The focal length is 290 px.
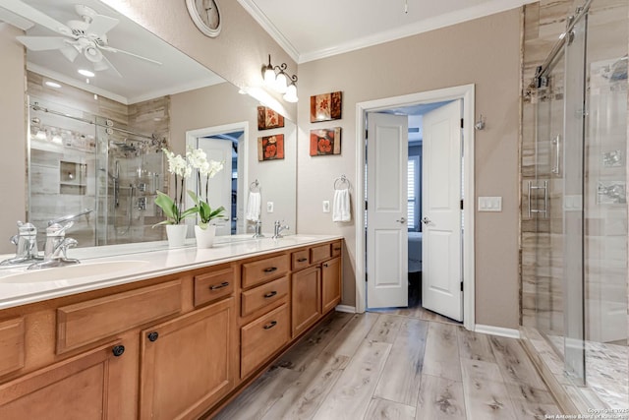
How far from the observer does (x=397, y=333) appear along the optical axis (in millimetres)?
2387

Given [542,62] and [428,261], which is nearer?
[542,62]

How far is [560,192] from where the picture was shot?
2.13m

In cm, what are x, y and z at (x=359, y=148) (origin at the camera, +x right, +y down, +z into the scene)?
(45, -62, 288)

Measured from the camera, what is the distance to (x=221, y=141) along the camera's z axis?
85.7 inches

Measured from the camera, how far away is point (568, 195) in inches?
70.8

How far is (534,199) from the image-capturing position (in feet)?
7.50

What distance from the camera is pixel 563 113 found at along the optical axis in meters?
2.01

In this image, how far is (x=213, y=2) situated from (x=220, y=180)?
4.15 ft

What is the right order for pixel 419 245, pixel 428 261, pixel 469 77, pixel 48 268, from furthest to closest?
pixel 419 245 > pixel 428 261 > pixel 469 77 > pixel 48 268

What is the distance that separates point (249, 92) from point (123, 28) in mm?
1059

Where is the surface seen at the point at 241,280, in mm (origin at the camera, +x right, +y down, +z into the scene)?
(-386, 373, 1508)

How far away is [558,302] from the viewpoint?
218cm

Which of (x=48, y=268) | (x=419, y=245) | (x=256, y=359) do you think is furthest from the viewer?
(x=419, y=245)

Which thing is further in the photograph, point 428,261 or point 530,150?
point 428,261

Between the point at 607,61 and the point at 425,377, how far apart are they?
100 inches

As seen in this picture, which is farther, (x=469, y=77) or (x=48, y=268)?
(x=469, y=77)

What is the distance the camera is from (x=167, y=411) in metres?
1.09

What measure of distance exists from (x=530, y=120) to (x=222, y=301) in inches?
104

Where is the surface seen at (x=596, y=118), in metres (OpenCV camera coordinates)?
(2.01, -0.65, 2.04)

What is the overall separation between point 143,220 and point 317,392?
1.38 m

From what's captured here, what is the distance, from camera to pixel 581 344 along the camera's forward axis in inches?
68.1

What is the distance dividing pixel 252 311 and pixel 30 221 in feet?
3.43
